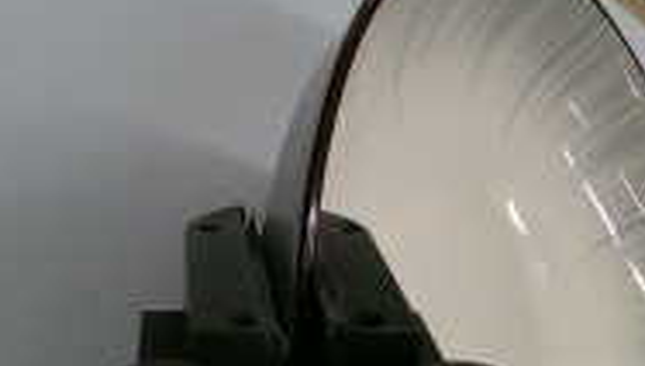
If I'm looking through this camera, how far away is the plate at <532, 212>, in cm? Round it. Estimated at 21 cm.
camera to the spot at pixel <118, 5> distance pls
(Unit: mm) 180 mm from the camera.
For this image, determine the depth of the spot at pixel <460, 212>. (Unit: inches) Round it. Maybe 8 in.
